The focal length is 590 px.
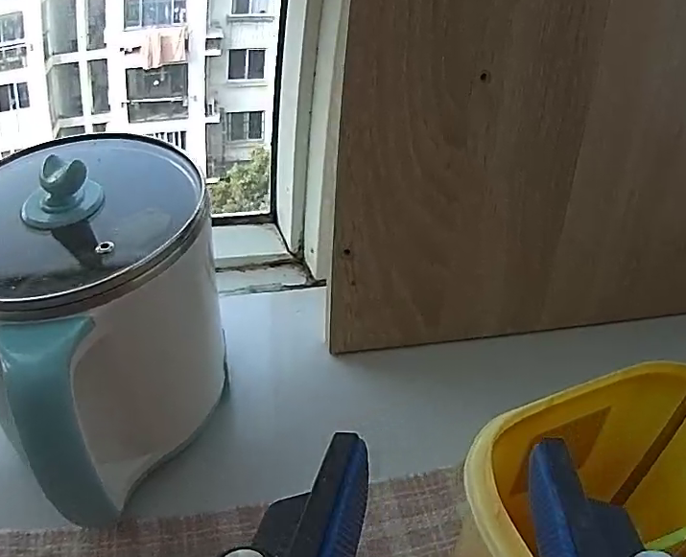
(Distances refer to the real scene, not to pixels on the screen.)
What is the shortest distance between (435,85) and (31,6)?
0.305 m

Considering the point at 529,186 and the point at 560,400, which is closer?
the point at 560,400

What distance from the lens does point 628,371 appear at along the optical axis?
24.5 cm

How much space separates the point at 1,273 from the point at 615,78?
1.292ft

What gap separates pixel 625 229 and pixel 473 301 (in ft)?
0.454

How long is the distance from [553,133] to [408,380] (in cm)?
20.3

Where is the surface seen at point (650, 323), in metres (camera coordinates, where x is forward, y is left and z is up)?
(0.490, -0.281, -0.040)

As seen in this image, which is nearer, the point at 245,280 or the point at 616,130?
the point at 616,130

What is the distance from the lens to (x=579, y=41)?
34.6 centimetres

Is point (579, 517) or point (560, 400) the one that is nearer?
point (579, 517)

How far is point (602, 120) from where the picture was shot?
380 mm

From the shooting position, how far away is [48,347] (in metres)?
0.234

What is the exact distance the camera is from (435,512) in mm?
333

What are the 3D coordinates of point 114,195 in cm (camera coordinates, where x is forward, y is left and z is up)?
(30.9, 12.7, 4.6)

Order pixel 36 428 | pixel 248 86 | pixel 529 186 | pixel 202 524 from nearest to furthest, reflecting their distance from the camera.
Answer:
pixel 36 428 → pixel 202 524 → pixel 529 186 → pixel 248 86

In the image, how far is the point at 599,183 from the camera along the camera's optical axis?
1.333 feet

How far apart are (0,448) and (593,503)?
0.384m

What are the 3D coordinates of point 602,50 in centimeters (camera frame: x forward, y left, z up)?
(35.2, -16.9, 15.8)

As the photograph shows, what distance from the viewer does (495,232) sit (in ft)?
1.347

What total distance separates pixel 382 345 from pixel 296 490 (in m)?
0.138

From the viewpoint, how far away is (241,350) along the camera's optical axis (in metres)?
0.433

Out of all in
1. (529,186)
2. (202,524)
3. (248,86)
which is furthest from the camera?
(248,86)

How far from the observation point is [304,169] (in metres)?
0.456
